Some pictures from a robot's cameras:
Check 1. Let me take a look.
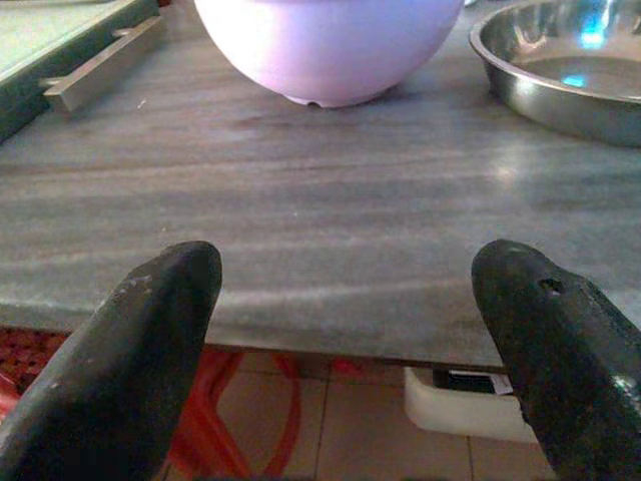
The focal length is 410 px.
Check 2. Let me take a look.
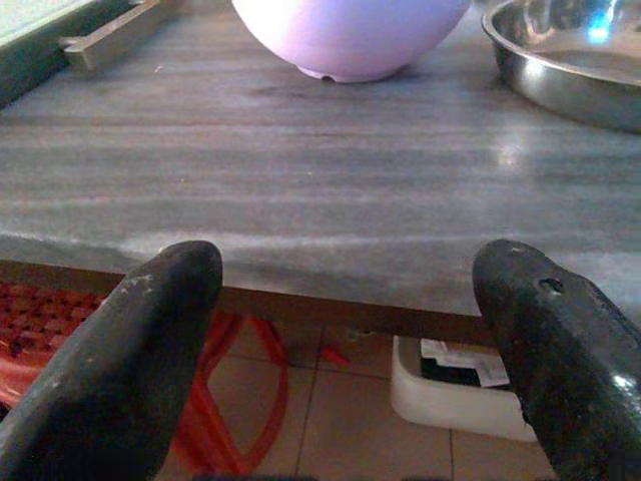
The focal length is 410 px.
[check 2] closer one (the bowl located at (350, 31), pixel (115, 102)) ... bowl located at (350, 31)
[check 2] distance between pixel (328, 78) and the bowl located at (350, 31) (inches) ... 1.9
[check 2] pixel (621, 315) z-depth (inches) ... 2.6
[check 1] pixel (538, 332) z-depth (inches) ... 2.9
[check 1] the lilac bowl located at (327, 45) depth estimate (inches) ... 6.6
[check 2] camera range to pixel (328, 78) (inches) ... 8.9
